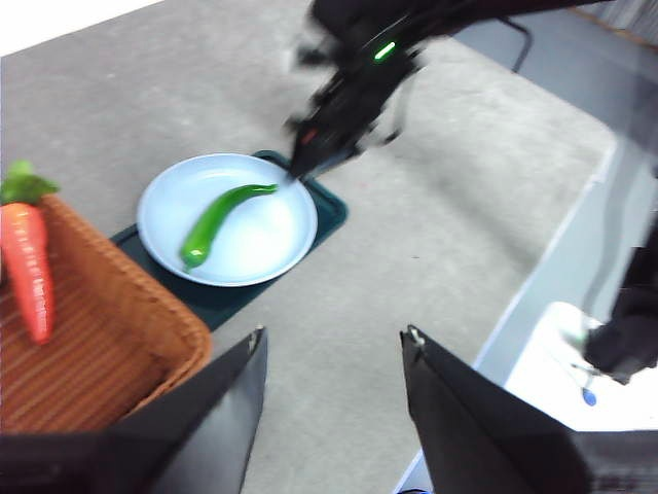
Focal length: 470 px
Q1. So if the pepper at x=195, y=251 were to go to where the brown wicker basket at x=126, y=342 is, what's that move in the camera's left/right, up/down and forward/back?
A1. left 5.1cm; down 8.7cm; back 5.1cm

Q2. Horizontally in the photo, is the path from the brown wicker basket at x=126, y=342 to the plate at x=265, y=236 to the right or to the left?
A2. right

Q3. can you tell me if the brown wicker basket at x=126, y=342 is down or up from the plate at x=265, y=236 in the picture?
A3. down

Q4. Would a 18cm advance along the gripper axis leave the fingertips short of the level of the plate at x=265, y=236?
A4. yes

